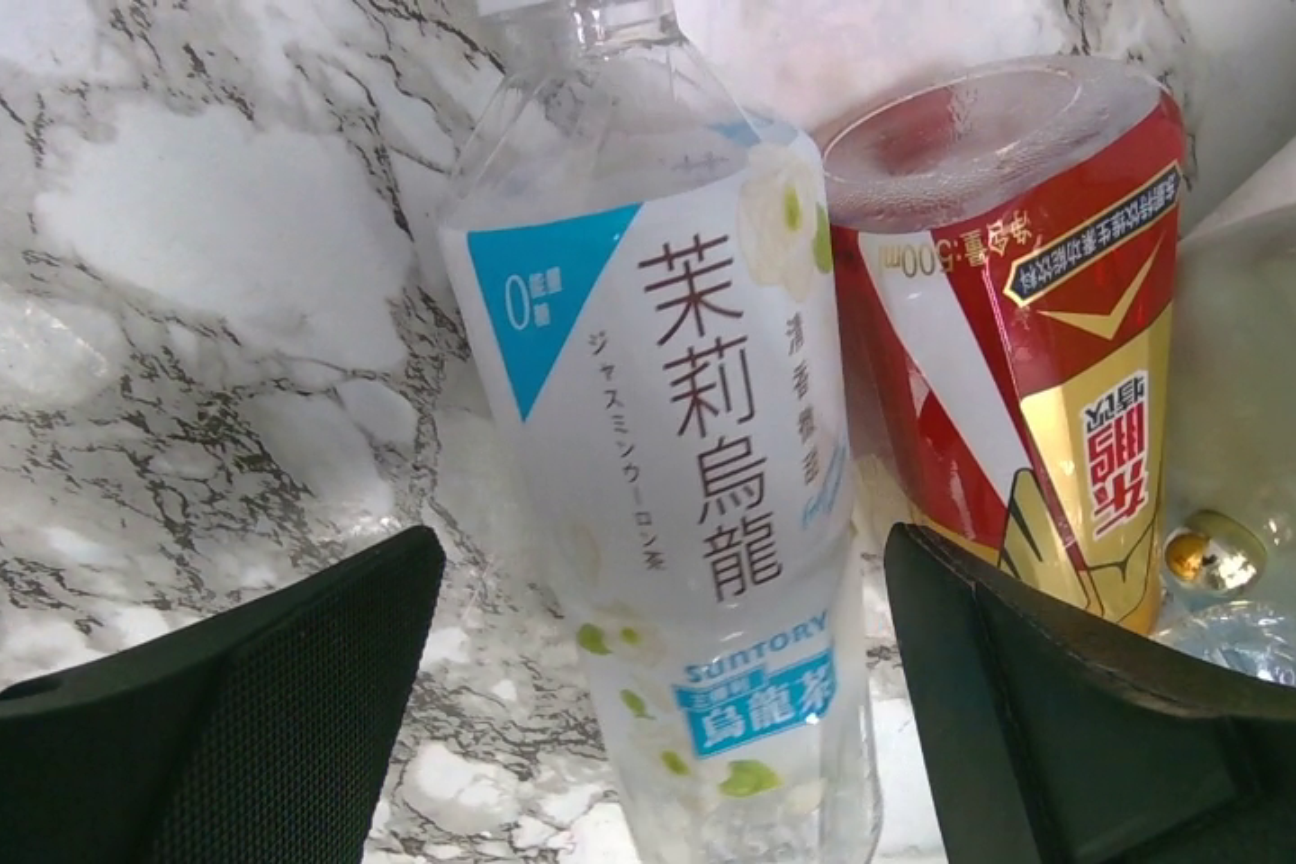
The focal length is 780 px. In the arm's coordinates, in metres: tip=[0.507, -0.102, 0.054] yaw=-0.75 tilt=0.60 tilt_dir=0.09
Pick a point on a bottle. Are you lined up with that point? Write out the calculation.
Bottle: pixel (636, 216)
Spot straight below the gripper: (660, 538)
Gap right in the picture: about -0.011 m
Gap up in the picture: about 0.063 m
Picture right, in the arm's axes = (cos(yaw), sin(yaw)) = (cos(-0.75), sin(-0.75)) = (0.732, -0.682)
Picture up, in the arm's axes = (-sin(yaw), cos(yaw)) = (0.682, 0.732)
Move = gap right * picture right + gap up * picture up = -0.011 * (0.732, -0.682) + 0.063 * (0.682, 0.732) = (0.035, 0.054) m
Goal = tip + move = (0.507, -0.102) + (0.035, 0.054) = (0.542, -0.048) m
Distance to move = sqrt(0.035^2 + 0.054^2) = 0.064 m
Lined up (within 0.02 m)? 0.064 >= 0.02, so no
